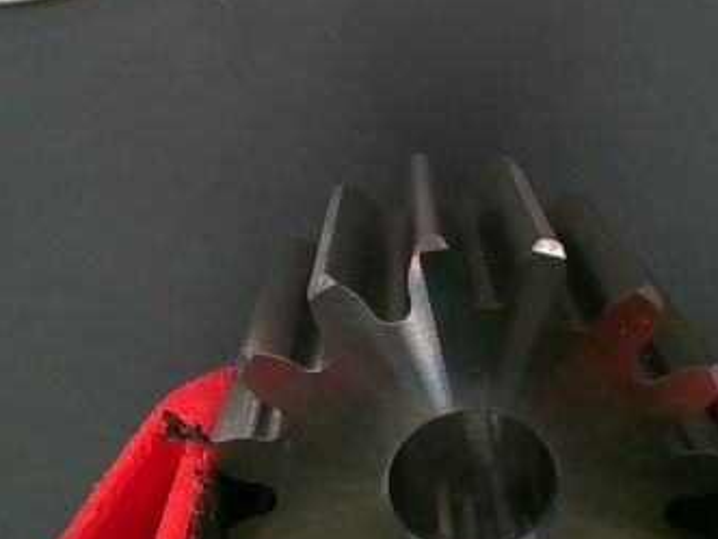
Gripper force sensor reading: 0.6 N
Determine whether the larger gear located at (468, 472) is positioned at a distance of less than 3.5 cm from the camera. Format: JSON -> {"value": false}
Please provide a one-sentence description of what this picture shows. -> The picture shows a shiny metal gear with a round central hole against a plain dark grey surface, with part of a bright red gripper finger at the lower left.
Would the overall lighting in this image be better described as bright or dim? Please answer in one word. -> Dim
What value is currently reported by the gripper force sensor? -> The gripper force sensor reports 0.6 N.
